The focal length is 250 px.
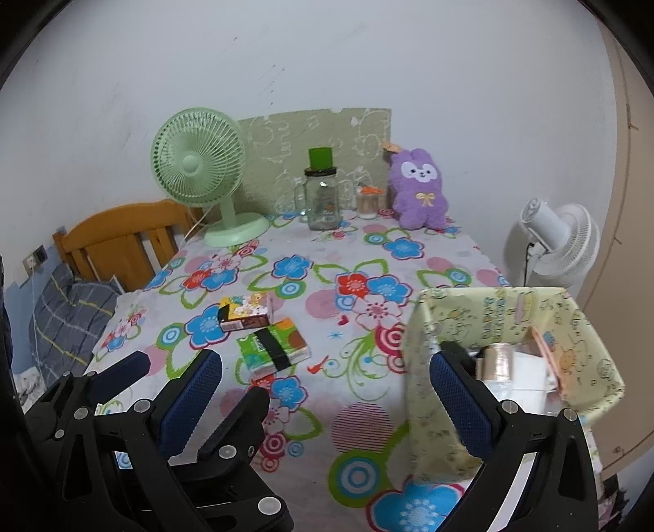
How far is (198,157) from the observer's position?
39.2cm

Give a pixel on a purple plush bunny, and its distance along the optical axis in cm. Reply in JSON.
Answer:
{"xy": [419, 190], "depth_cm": 52.1}

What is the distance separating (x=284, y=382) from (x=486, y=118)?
794mm

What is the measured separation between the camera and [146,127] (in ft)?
1.709

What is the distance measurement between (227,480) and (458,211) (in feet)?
2.614

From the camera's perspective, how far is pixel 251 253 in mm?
510

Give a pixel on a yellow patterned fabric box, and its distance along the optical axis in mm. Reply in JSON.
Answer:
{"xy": [511, 360], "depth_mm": 167}

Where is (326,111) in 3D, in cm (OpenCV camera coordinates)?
(0.4, -42.8, 53.4)

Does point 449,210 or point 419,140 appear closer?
point 419,140

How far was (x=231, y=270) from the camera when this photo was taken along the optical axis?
0.461m

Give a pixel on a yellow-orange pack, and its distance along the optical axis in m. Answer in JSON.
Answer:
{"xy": [245, 313], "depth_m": 0.321}

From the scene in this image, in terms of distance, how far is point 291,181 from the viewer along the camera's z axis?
64.6 centimetres

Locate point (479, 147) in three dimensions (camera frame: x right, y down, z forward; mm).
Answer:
(442, -379, 548)

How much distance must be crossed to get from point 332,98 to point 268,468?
71.4cm

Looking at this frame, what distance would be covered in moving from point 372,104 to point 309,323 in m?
0.555

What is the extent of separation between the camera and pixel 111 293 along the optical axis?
0.723 m

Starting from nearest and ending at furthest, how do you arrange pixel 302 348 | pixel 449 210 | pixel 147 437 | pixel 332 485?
pixel 147 437, pixel 332 485, pixel 302 348, pixel 449 210

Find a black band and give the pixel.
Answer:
(274, 348)

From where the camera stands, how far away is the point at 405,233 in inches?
21.17

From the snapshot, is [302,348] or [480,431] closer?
[480,431]

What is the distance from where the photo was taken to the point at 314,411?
228 millimetres

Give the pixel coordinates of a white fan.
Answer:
(556, 241)
